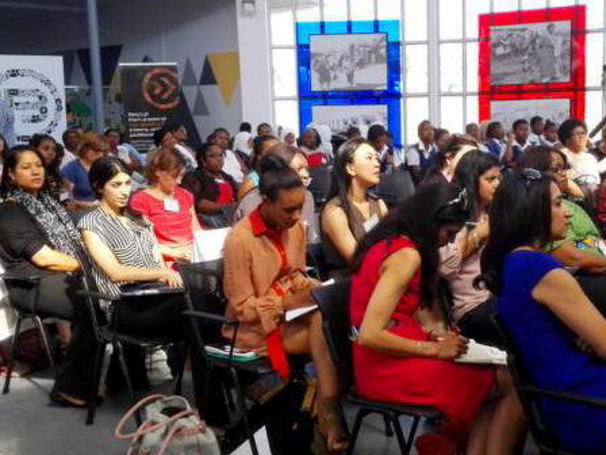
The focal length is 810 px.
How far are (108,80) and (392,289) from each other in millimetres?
17037

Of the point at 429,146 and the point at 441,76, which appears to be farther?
the point at 441,76

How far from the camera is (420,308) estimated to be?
277 centimetres

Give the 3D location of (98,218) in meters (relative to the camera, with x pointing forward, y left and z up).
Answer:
(3.79, 0.94, 0.04)

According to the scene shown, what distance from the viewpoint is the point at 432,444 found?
98.3 inches

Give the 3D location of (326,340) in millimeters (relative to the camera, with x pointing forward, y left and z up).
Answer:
(2659, -78, -370)

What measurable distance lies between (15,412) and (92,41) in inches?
316

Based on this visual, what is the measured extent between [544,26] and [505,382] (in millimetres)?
11450

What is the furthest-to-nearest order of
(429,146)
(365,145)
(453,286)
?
(429,146), (365,145), (453,286)

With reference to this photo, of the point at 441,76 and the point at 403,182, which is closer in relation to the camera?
the point at 403,182

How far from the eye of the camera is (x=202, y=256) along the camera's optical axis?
3.99 metres

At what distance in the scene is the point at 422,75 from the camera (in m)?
14.3

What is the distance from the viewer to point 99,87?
11.3m

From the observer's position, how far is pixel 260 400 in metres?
3.17

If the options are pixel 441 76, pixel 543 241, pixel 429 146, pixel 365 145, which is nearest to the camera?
pixel 543 241

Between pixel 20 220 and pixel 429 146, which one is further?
pixel 429 146

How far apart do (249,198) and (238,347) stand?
1.56m

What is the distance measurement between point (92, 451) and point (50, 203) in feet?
5.17

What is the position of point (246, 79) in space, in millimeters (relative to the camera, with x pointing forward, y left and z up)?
(15328, 1048, 2783)

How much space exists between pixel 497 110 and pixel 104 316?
10903 millimetres

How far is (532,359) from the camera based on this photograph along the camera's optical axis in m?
2.16

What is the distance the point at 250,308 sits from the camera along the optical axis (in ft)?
10.0

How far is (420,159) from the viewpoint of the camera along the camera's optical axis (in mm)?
10276
